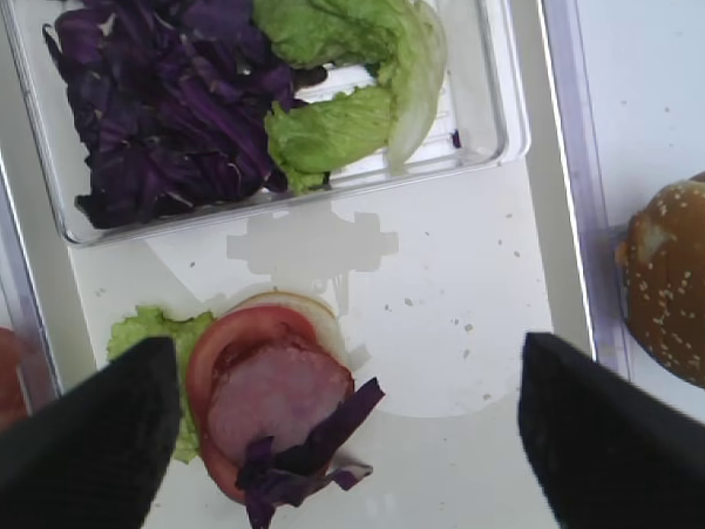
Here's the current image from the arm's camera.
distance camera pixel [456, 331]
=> 11.7 inches
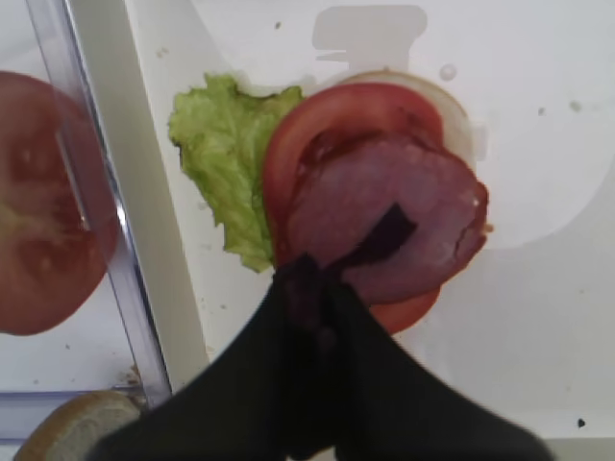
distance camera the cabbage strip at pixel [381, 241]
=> 5.9 inches
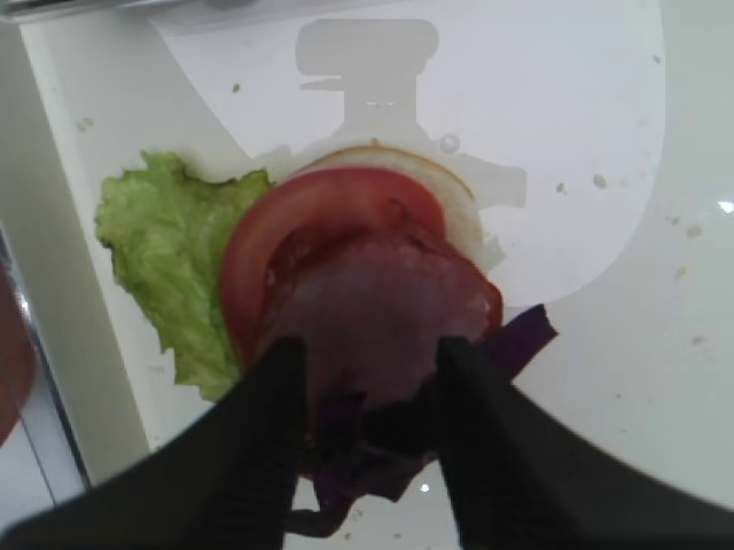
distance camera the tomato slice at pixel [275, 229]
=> 5.5 inches
